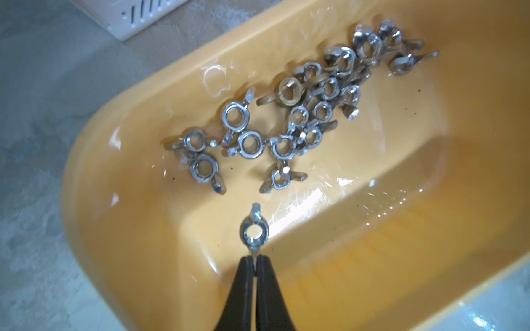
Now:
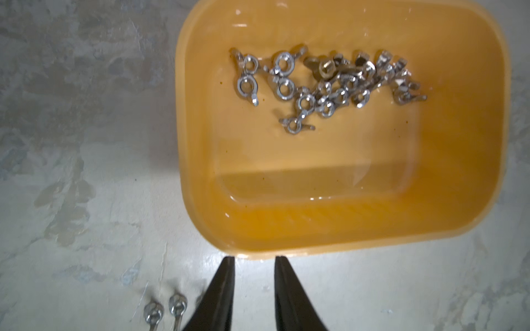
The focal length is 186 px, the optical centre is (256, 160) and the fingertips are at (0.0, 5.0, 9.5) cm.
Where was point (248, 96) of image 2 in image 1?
[211, 180]
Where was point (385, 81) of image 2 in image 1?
[374, 65]
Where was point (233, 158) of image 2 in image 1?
[228, 249]
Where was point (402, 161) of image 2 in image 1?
[428, 140]
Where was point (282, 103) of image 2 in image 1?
[255, 159]
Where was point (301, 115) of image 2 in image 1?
[284, 163]
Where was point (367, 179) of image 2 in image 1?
[394, 185]
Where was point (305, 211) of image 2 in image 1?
[334, 262]
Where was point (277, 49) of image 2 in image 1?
[218, 103]
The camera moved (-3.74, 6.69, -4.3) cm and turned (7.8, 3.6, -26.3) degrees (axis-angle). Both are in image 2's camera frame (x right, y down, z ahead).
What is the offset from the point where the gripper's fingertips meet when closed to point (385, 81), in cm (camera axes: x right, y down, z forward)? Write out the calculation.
In image 1: (374, 65)
Lens distortion: small
Without the rotation = (374, 65) rotated by (-7.8, -3.6, 26.3) degrees = (376, 151)
Disparity in y = 151 − 81 = 70 px
Pixels from centre = 151 − 160 = -9 px
Depth = (focal length × move down − pixels from centre × move ahead) ÷ disparity = (186 × 6.69 − (-9) × (-4.3)) ÷ 70 = (1244.34 − 38.7) ÷ 70 = 1205.64 ÷ 70 = 17.2 cm
Right of the camera ≈ 12.0 cm
Down from the camera ≈ -6.9 cm
From the fingertips = (right, down, depth) − fingertips = (12.0, -6.9, 17.2) − (0.0, 5.0, 9.5) = (12.0, -11.9, 7.7) cm
Would the fingertips close on that exact spot? no
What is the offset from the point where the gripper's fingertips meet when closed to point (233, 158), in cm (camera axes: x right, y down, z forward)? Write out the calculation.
In image 1: (228, 249)
Lens distortion: small
Without the rotation = (228, 249) rotated by (-7.8, -3.6, 26.3) degrees = (168, 256)
Disparity in y = 256 − 158 = 98 px
Pixels from centre = 256 − 160 = 96 px
Depth = (focal length × move down − pixels from centre × move ahead) ÷ disparity = (186 × 6.69 − 96 × (-4.3)) ÷ 98 = (1244.34 − (-412.8)) ÷ 98 = 1657.14 ÷ 98 = 16.9 cm
Right of the camera = (x − centre x) × depth ÷ focal length = (233 − 256) × 16.9 ÷ 186 = -2.1 cm
Down from the camera = (y − centre y) × depth ÷ focal length = (158 − 160) × 16.9 ÷ 186 = -0.2 cm
From the fingertips = (right, down, depth) − fingertips = (-2.1, -0.2, 16.9) − (0.0, 5.0, 9.5) = (-2.1, -5.2, 7.4) cm
Would the fingertips close on that exact spot? no
